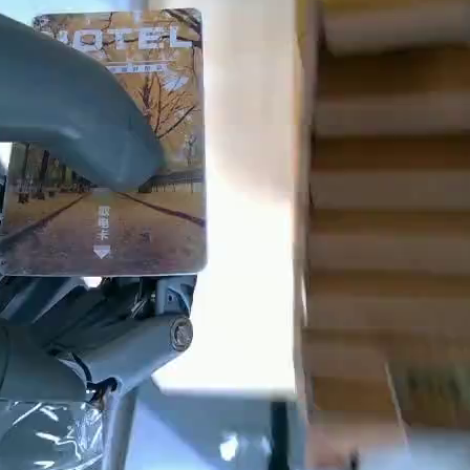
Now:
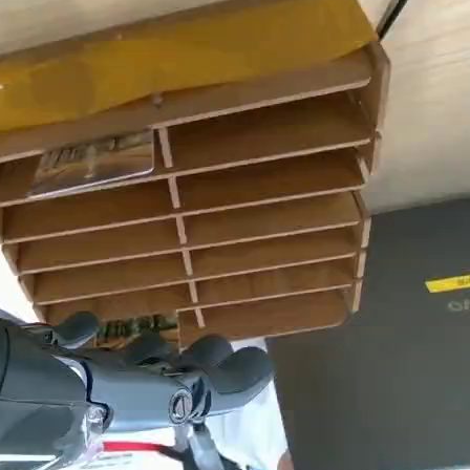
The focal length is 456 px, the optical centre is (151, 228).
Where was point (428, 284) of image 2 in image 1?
out of view
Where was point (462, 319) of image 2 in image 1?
out of view
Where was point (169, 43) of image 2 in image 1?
out of view
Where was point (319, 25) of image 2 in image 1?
out of view
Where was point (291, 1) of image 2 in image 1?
out of view
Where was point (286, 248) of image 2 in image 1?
out of view
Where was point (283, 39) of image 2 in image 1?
out of view
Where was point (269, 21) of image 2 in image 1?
out of view
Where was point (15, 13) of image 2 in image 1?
out of view
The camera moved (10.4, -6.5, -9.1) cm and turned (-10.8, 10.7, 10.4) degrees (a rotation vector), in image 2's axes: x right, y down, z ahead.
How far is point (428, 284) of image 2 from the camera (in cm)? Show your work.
Same point in image 1: out of view, so can't triangulate
Depth ≈ 39.0 cm
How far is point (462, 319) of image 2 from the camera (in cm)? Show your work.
Same point in image 1: out of view, so can't triangulate
Depth ≈ 36.0 cm
